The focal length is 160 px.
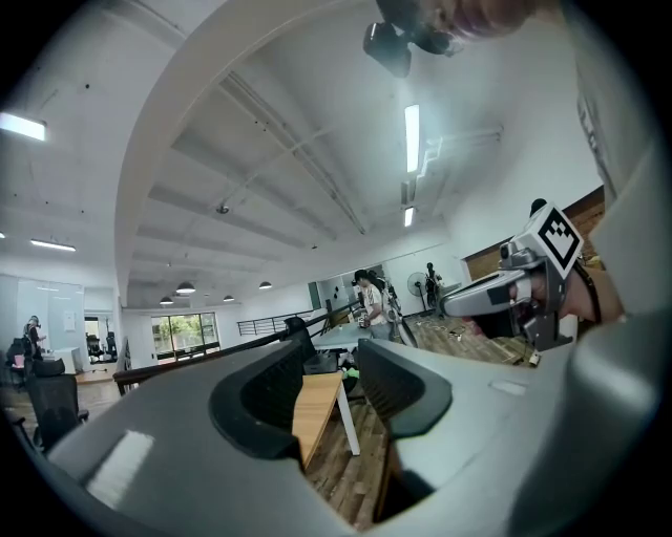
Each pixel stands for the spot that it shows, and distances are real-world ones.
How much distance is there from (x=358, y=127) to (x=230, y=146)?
1.598 meters

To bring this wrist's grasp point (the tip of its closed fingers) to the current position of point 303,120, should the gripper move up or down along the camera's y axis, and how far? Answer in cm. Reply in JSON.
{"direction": "up", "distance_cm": 173.6}

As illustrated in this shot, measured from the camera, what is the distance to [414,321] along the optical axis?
430.3cm

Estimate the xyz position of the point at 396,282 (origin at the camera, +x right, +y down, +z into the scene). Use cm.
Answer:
(196.6, 51.0, 467.8)

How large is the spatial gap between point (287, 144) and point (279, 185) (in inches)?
28.19

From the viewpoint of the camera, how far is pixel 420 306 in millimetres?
4557

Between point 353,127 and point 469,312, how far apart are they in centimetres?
234.7

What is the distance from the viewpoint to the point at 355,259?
15.438ft

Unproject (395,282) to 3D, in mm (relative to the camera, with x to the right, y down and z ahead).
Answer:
(1932, 510, 4682)

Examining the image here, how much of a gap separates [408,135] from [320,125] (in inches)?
42.07

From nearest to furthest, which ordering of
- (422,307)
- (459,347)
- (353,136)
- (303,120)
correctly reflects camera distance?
(303,120) < (353,136) < (459,347) < (422,307)

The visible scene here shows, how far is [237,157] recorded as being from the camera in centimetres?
160.7

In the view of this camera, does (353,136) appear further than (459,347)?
No

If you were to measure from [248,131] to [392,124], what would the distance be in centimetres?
178.2

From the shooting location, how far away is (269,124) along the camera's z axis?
1.327 metres

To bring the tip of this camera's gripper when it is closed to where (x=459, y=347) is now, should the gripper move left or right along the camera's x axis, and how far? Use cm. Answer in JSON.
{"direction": "right", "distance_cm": 213.4}

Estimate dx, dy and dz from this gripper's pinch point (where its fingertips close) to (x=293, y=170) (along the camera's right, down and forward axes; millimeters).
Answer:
(-575, -1445, 1948)

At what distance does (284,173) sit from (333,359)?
2.513 m

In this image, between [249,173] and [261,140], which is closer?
[261,140]

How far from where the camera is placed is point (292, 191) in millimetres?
2449

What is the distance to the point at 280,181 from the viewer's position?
7.196 feet

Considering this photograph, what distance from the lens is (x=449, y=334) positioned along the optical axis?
2.741 metres

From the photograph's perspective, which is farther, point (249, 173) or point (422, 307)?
point (422, 307)

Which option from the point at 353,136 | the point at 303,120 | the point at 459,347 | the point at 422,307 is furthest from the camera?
the point at 422,307

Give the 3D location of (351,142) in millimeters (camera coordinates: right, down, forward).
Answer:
(254, -1706, 1838)

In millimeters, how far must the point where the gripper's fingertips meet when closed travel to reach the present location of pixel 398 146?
2816

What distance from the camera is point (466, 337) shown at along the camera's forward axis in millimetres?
2310
